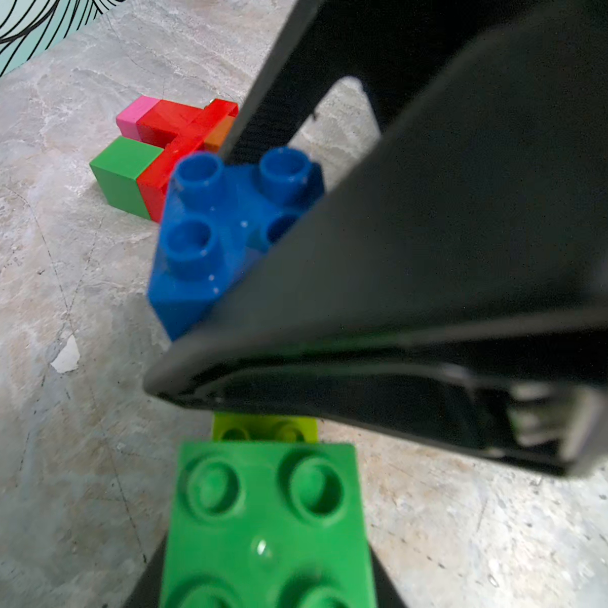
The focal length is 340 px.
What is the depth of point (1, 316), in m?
0.20
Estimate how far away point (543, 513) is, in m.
0.13
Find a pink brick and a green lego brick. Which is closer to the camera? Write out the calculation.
Pink brick: at (143, 104), depth ≈ 25.6 cm
Green lego brick: at (268, 543), depth ≈ 5.8 cm
Comparison: 5.8 < 25.6
Answer: green lego brick
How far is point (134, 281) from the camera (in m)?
0.21
